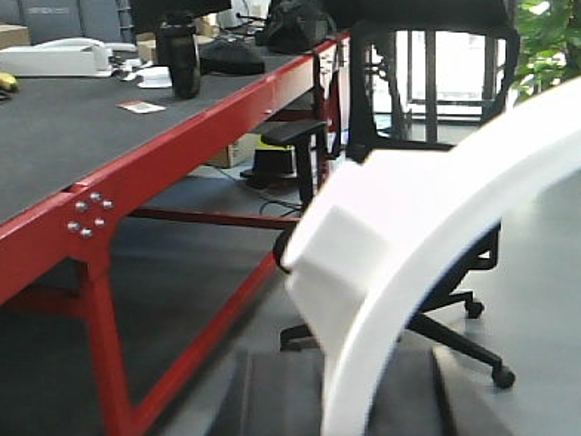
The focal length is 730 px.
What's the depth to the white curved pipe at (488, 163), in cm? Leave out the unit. 8.4
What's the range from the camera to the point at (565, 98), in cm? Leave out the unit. 8.6
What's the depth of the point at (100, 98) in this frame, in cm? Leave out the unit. 183.9
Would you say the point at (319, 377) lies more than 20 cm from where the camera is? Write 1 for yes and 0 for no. 0
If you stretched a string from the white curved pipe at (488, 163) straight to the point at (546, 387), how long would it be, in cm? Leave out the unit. 188.7
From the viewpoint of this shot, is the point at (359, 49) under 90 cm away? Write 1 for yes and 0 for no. 0
